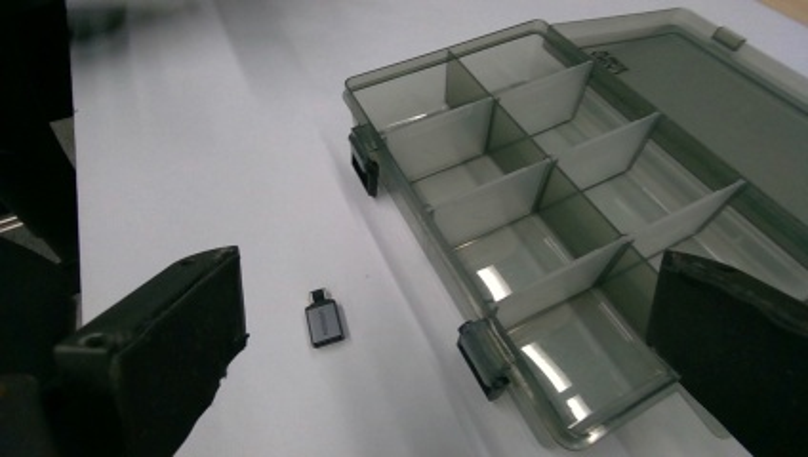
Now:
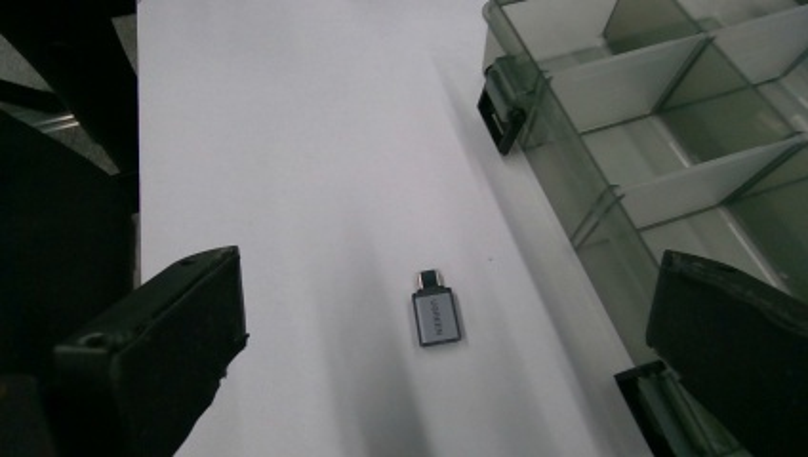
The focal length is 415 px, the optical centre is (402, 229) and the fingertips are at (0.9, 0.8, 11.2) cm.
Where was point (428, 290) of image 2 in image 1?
[317, 303]
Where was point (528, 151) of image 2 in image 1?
[391, 192]
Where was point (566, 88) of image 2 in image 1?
[399, 143]
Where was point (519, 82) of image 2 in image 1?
[368, 143]
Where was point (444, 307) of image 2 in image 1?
[329, 314]
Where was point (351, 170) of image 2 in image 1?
[257, 222]
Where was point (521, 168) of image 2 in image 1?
[388, 205]
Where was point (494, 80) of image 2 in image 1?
[353, 144]
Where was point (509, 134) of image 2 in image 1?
[371, 181]
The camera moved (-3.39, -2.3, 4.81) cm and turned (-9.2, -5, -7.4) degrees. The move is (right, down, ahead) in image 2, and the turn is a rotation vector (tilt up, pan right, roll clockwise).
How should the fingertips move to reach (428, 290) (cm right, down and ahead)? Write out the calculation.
Match in image 1: (317, 303)
Lens distortion: small
With the camera's turn undone = (317, 303) rotated by (9.2, 5, 7.4) degrees = (351, 226)
Parallax in x = 351 - 428 = -77 px
Pixels from centre = 351 - 402 = -51 px
Depth = (focal length * move right - pixels from centre * move ahead) / parallax = (415 * (-3.39) - (-51) * 4.81) / (-77) = (-1406.85 - (-245.31)) / (-77) = -1161.54 / (-77) = 15.1 cm
Right of the camera = (x - centre x) * depth / focal length = (428 - 402) * 15.1 / 415 = 0.9 cm
Down from the camera = (y - centre y) * depth / focal length = (290 - 229) * 15.1 / 415 = 2.2 cm
From the fingertips = (right, down, depth) - fingertips = (0.9, 2.2, 15.1) - (0.9, 0.8, 11.2) = (0.0, 1.4, 3.9) cm
Is that point where the fingertips would close? no
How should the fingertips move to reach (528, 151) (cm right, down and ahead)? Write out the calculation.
Match in image 1: (391, 192)
Lens distortion: small
With the camera's turn undone = (391, 192) rotated by (9.2, 5, 7.4) degrees = (437, 124)
Parallax in x = 437 - 528 = -91 px
Pixels from centre = 437 - 402 = 35 px
Depth = (focal length * move right - pixels from centre * move ahead) / parallax = (415 * (-3.39) - 35 * 4.81) / (-91) = (-1406.85 - 168.35) / (-91) = -1575.2 / (-91) = 17.3 cm
Right of the camera = (x - centre x) * depth / focal length = (528 - 402) * 17.3 / 415 = 5.3 cm
Down from the camera = (y - centre y) * depth / focal length = (151 - 229) * 17.3 / 415 = -3.3 cm
From the fingertips = (right, down, depth) - fingertips = (5.3, -3.3, 17.3) - (0.9, 0.8, 11.2) = (4.4, -4.1, 6.1) cm
Is that point where the fingertips would close? no
